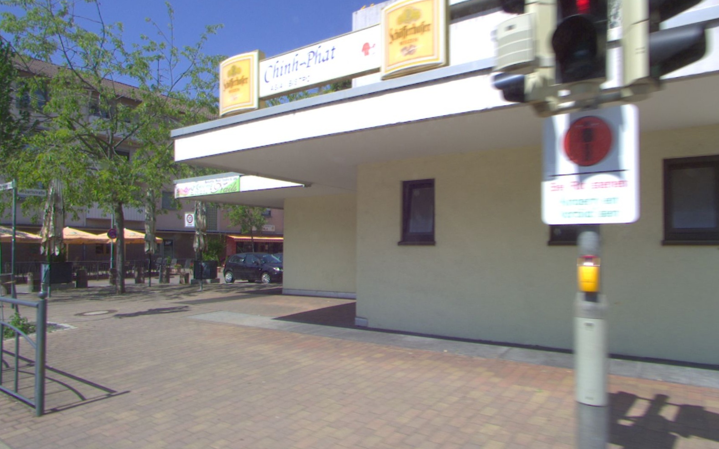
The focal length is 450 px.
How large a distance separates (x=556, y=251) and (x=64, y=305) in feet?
35.8

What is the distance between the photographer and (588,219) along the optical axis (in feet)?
7.56

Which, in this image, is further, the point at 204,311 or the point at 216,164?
the point at 204,311

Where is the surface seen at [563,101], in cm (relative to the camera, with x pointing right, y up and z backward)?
(115, 67, -249)

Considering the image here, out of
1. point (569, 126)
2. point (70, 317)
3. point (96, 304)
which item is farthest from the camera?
point (96, 304)

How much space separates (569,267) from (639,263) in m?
0.80

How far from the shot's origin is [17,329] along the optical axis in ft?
25.0

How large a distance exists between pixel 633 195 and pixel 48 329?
854cm

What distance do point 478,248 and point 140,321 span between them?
6201mm

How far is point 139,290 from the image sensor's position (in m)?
14.6

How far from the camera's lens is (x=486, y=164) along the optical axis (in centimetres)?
646

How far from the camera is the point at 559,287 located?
5.81 meters

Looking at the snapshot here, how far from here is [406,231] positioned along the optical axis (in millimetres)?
7297

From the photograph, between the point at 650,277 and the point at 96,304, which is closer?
the point at 650,277

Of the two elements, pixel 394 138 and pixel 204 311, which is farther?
pixel 204 311

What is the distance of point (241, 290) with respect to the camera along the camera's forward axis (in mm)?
14253

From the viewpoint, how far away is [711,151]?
4.96 m

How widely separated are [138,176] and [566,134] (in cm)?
1453

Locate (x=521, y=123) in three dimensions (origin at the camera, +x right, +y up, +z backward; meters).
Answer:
(1.84, 1.10, -5.00)

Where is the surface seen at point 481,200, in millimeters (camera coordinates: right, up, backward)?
(1789, 335, -6496)

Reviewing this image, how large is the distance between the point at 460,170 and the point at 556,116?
4.22 meters

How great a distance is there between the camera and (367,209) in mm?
7634

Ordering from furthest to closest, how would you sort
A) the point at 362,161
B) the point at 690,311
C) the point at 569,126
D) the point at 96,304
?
the point at 96,304
the point at 362,161
the point at 690,311
the point at 569,126
